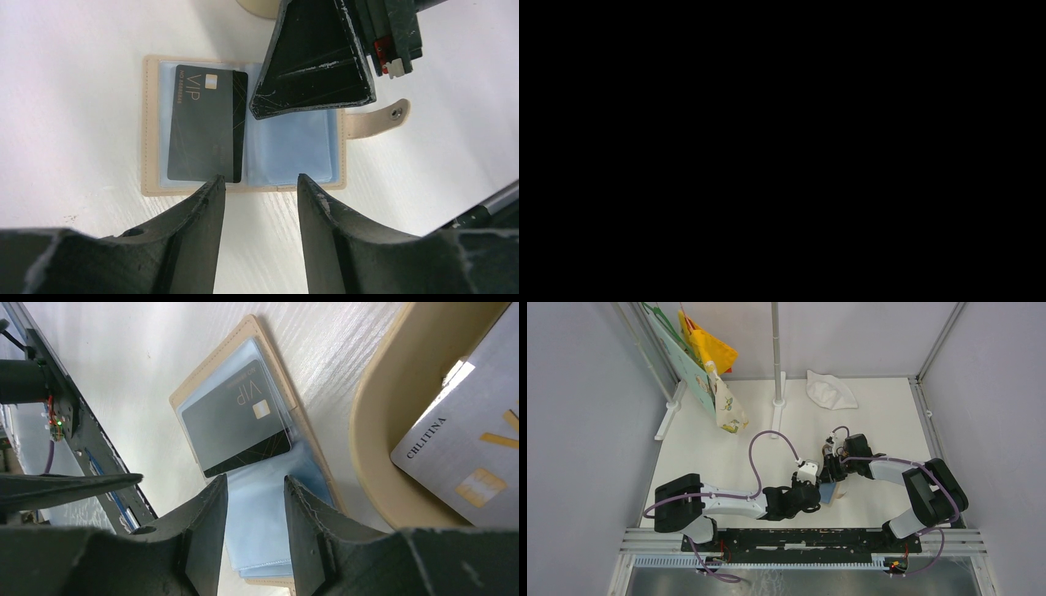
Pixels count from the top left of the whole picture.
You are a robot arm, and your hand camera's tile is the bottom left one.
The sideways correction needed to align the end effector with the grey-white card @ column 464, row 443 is 2.7 inches to the right.
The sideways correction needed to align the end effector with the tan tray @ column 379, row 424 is 1.9 inches to the right.
